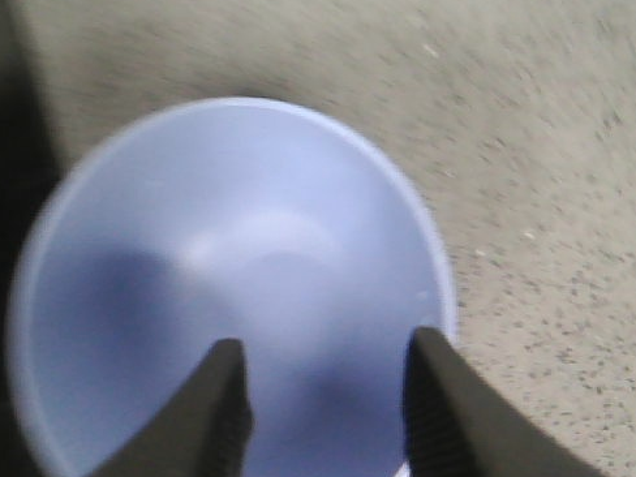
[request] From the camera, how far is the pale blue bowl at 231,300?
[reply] Maybe 27.7 centimetres.
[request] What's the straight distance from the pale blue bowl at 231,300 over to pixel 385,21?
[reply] Just about 14.6 centimetres.
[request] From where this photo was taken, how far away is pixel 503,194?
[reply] Roughly 26.6 centimetres.
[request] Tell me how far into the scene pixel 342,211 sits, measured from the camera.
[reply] Roughly 25.6 centimetres.
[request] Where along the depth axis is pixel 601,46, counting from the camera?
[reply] It's about 26.7 centimetres away.
